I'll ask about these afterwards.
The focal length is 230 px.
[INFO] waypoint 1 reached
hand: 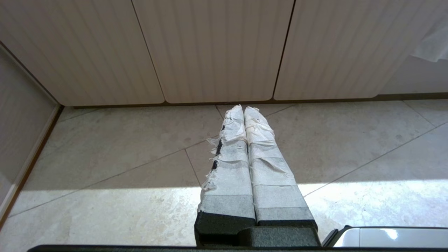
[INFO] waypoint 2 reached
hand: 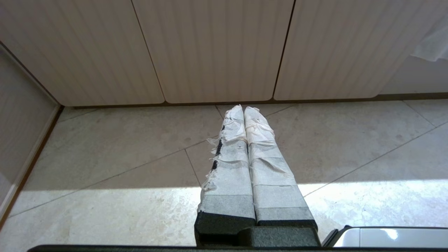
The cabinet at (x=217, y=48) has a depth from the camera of 71.2 centimeters.
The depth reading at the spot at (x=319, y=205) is 73.7 centimeters.
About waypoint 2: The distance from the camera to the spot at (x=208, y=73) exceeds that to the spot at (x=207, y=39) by 11.2 centimeters.
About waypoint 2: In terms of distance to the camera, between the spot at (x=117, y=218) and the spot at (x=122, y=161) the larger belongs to the spot at (x=122, y=161).
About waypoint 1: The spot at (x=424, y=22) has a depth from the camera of 65.5 centimeters.
